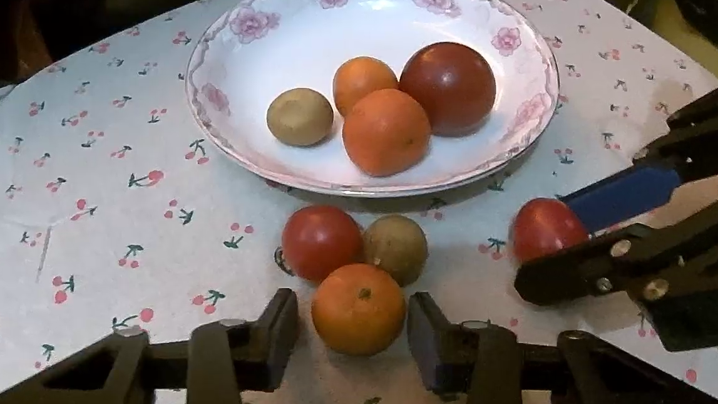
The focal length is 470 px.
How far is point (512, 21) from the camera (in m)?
0.231
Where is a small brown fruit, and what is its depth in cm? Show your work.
Position in the image: (300, 116)
Opposite edges: (266, 120), (334, 114)
Span in the image = sqrt((334 - 266)^2 + (120 - 114)^2) = 68 px
Real span ≈ 2.9 cm
Depth = focal length * real span / span in the image = 470 * 2.9 / 68 = 20.0 cm
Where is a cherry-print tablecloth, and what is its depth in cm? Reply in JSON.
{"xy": [35, 196], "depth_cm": 20.1}
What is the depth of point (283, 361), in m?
0.119
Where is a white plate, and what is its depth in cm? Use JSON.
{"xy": [286, 8], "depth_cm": 26.1}
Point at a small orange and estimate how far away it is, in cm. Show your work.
Position in the image: (357, 308)
Opposite edges: (358, 262), (358, 356)
Span in the image = 356 - 262 = 94 px
Real span ≈ 3.0 cm
Depth = focal length * real span / span in the image = 470 * 3.0 / 94 = 15.0 cm
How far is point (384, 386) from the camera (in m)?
0.146
